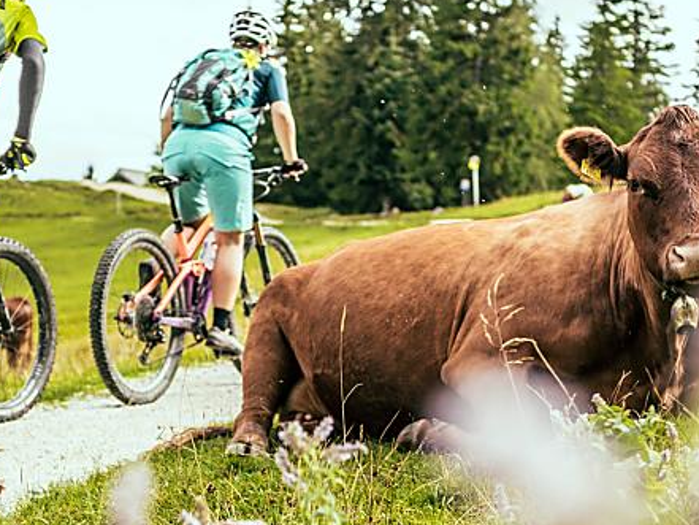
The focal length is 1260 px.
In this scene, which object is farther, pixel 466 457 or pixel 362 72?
pixel 362 72

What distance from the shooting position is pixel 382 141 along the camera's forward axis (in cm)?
5490

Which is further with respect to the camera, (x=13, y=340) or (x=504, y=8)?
(x=504, y=8)

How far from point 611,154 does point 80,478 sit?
3009 millimetres

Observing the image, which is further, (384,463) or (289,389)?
(289,389)

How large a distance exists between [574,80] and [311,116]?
13073 millimetres

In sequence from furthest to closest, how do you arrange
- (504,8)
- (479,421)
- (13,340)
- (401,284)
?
(504,8), (13,340), (401,284), (479,421)

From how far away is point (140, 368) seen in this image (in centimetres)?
1015

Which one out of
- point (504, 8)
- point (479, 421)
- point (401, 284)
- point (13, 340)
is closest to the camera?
point (479, 421)

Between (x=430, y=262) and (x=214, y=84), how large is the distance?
367cm

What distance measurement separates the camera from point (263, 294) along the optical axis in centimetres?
641

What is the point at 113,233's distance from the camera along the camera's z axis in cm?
4676

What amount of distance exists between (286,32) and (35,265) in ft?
185

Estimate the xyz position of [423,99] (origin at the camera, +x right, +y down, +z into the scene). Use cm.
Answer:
(311, -685, 5327)

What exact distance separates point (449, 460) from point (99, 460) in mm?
2377

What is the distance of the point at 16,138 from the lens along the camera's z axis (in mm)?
7802

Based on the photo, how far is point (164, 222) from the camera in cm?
5358

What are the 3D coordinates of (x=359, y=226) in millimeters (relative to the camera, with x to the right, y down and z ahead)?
(303, -1196, 41494)

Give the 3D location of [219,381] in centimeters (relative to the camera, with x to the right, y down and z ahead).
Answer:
(-112, 102, 1077)

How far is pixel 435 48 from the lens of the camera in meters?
52.8

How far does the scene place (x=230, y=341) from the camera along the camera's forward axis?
981cm

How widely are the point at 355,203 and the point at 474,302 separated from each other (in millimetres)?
50506

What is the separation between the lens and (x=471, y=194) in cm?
5252
